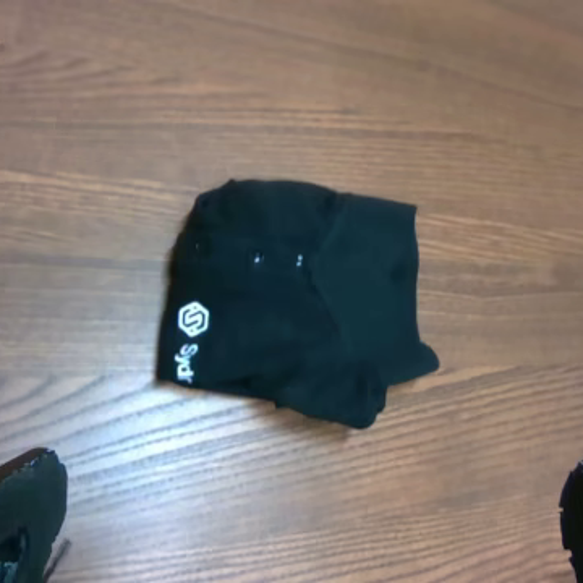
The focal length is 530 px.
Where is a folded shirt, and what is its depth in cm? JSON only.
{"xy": [302, 300], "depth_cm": 40.5}
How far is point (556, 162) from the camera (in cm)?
67.2
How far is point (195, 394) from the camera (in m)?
0.392
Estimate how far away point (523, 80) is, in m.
0.712
